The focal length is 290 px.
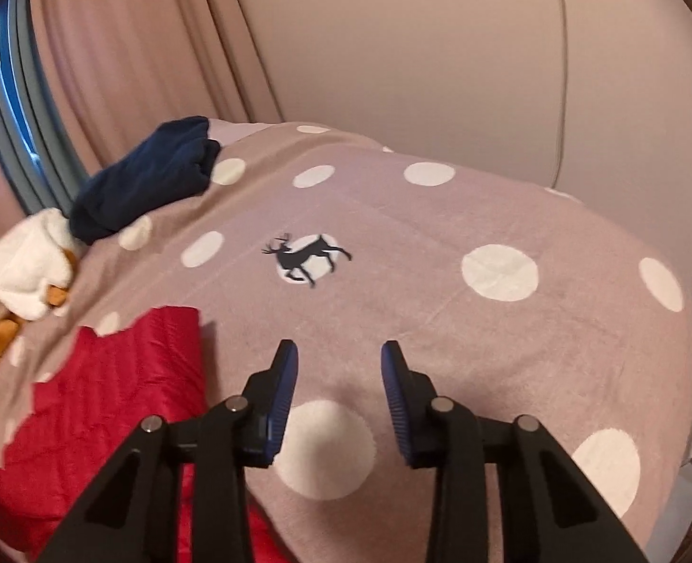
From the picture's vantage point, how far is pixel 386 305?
0.23 meters

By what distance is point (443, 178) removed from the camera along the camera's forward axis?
33.0cm

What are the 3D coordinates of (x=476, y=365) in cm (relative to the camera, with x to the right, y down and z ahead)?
(8.5, 5.5, 17.1)

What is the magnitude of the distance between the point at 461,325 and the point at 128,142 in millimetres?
1293

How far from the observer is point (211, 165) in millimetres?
446

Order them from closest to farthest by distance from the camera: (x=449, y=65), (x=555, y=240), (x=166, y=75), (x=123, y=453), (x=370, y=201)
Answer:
(x=123, y=453)
(x=555, y=240)
(x=370, y=201)
(x=449, y=65)
(x=166, y=75)

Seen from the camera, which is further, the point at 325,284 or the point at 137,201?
the point at 137,201

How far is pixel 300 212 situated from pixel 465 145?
22.63 inches

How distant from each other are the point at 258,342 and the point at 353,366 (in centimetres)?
8.6

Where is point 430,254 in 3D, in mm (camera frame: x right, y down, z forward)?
(75, -24, 250)

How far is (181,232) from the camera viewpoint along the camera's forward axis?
16.22 inches

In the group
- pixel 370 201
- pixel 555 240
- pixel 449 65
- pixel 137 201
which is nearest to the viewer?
pixel 555 240

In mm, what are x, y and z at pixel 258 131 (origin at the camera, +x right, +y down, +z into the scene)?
(-186, -317, 542)

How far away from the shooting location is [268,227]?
13.88 inches

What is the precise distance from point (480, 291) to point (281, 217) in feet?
0.84

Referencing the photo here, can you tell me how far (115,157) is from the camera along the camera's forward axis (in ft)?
2.69

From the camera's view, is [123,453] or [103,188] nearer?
[123,453]

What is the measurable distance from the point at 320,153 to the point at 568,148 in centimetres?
53.9

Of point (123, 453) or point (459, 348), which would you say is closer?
point (123, 453)

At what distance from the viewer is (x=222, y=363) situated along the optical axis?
0.23m

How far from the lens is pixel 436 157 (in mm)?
787

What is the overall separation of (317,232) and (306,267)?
5.4cm

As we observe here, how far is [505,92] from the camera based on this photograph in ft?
1.59
